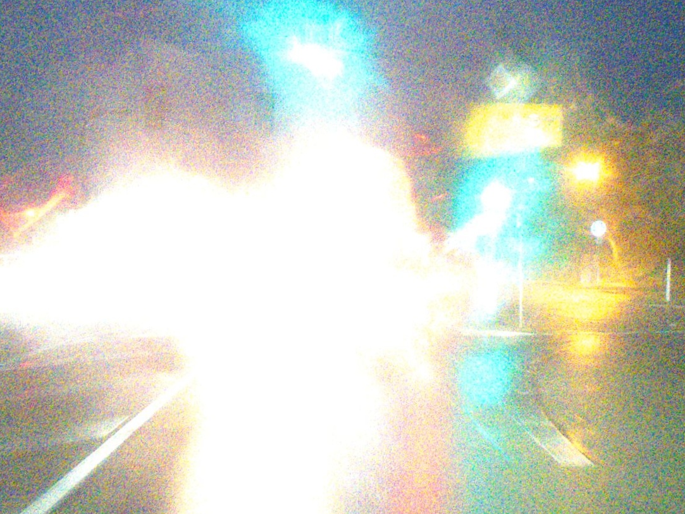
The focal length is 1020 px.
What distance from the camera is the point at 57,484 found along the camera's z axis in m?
6.58

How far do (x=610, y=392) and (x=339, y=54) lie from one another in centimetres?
1351

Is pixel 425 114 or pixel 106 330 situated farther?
pixel 425 114

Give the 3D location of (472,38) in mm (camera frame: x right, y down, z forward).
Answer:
(2901, -4666, 22723)

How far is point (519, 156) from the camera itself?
2288cm

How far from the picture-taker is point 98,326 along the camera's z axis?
60.5ft

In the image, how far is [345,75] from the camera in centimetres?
2264

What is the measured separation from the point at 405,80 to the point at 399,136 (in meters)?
1.20

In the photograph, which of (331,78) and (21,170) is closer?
(331,78)

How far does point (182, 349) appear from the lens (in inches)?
601

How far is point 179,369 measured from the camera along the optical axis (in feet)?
41.7

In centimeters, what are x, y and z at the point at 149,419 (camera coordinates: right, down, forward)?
(-171, 137, 915)

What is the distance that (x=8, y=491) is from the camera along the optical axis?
6.62 meters

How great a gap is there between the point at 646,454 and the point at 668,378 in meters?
4.72

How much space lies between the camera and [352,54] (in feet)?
75.3

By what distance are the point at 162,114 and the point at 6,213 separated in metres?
14.7

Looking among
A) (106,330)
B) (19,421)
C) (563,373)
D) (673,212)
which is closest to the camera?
(19,421)

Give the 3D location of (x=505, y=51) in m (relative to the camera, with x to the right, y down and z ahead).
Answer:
(3.66, -4.39, 22.72)

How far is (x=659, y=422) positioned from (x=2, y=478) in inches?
221

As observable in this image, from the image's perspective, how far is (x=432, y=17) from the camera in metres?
22.6

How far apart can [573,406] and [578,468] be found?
2.78 metres

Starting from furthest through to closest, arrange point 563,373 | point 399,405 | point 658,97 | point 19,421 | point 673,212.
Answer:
point 673,212, point 658,97, point 563,373, point 399,405, point 19,421

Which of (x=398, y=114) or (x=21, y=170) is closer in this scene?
(x=398, y=114)
